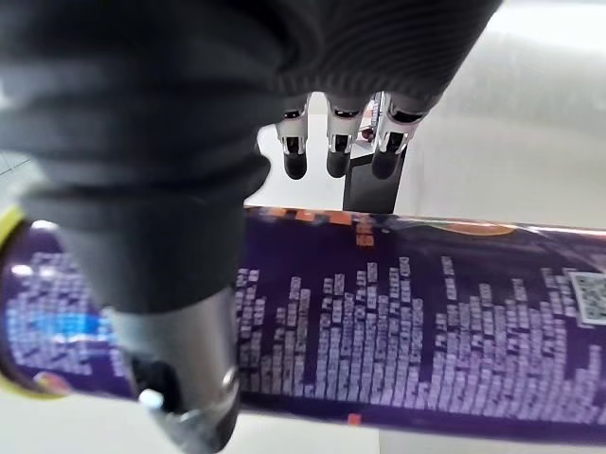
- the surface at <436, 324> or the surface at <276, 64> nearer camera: The surface at <276, 64>.
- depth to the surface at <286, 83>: 6.9 cm.
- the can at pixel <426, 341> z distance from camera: 8.0 cm.
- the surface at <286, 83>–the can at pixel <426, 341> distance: 7.8 cm.
